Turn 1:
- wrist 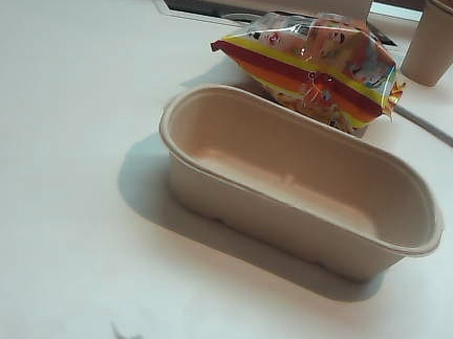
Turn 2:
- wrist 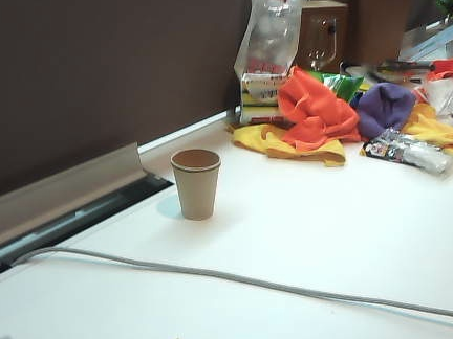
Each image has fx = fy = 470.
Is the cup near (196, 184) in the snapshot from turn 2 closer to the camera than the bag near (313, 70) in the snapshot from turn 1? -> No
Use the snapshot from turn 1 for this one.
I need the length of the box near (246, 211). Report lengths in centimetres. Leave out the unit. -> 18
